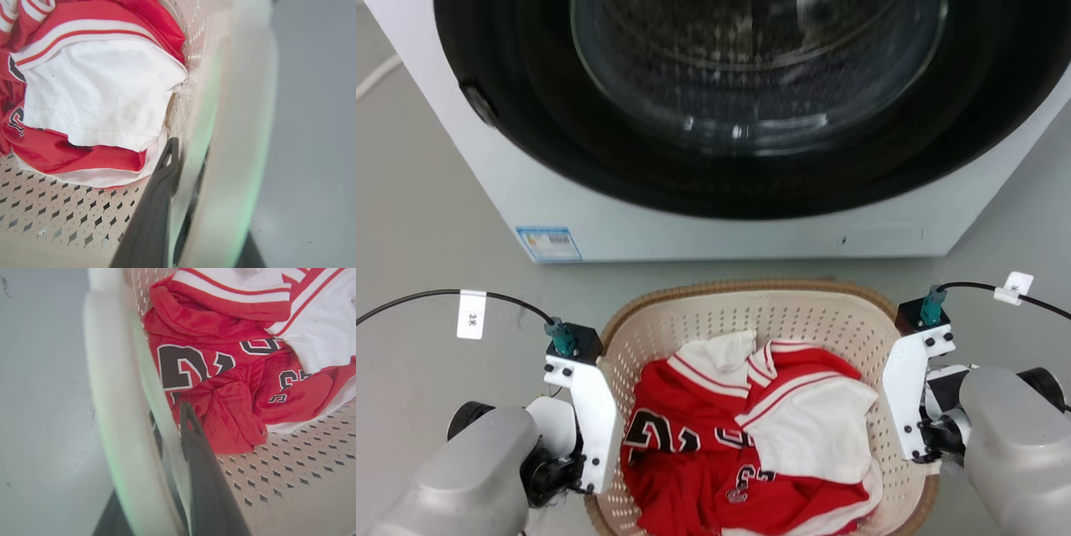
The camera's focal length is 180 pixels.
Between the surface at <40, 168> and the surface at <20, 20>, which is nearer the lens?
The surface at <20, 20>
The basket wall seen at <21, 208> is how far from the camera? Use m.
~0.165 m
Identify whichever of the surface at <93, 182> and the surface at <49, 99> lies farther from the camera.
The surface at <93, 182>
